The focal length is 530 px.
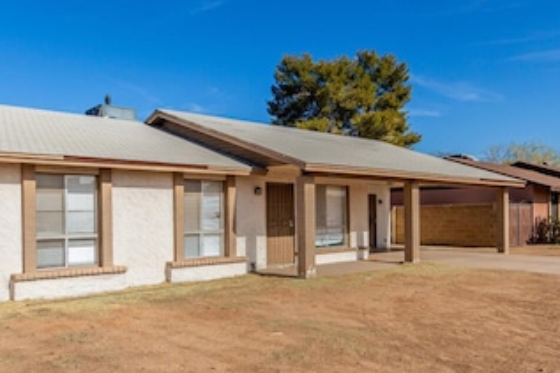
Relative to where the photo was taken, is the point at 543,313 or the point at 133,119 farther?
the point at 133,119

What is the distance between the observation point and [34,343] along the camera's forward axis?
687cm

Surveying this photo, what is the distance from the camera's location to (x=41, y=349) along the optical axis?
659 centimetres

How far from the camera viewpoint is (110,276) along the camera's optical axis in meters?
11.1

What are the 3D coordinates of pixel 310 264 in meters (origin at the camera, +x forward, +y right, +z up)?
(12.90, 0.74, -1.93)

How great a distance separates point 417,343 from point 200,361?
2792 mm

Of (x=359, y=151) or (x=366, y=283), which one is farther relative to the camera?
(x=359, y=151)

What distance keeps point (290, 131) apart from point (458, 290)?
973cm

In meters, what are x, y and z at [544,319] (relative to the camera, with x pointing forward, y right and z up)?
(8.18, 4.16, -2.09)

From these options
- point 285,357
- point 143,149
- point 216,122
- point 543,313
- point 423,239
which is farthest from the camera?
point 423,239

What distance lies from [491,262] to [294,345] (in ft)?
39.2

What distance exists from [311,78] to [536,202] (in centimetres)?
1661

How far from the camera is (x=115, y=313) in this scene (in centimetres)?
877

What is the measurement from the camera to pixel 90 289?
10.8 m

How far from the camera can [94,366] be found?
580 centimetres

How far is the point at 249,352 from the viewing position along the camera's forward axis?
20.9 feet

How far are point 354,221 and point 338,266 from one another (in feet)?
8.29

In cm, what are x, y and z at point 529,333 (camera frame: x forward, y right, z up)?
(727, 348, -206)

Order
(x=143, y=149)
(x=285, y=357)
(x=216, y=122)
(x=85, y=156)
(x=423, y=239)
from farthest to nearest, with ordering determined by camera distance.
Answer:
(x=423, y=239) > (x=216, y=122) > (x=143, y=149) > (x=85, y=156) > (x=285, y=357)

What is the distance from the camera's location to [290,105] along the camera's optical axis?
3674 centimetres

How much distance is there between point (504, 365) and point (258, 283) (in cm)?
696

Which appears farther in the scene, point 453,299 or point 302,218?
point 302,218

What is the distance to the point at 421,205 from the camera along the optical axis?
25915 millimetres
